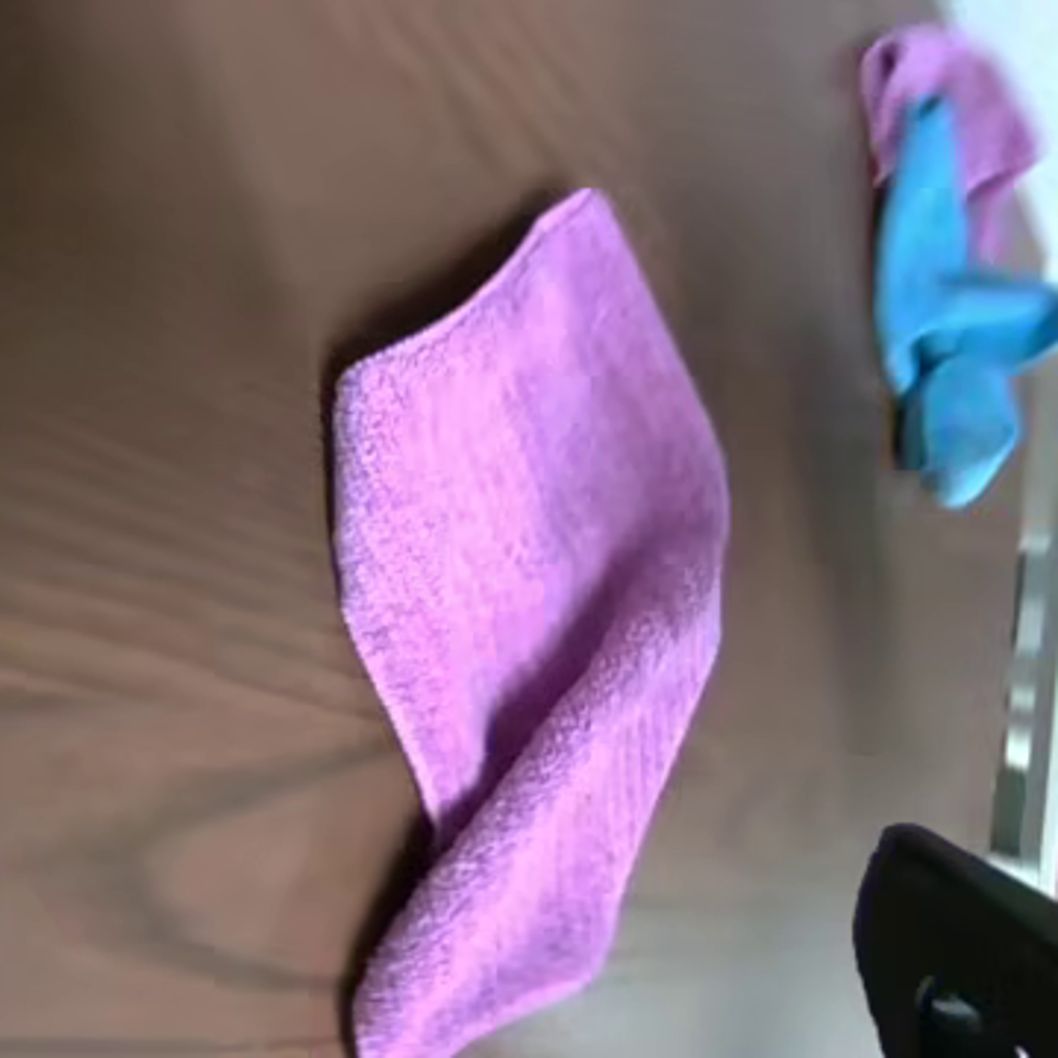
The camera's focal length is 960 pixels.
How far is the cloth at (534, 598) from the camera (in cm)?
31.0
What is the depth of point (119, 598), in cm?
21.3
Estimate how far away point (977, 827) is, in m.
0.821
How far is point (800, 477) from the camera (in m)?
0.497
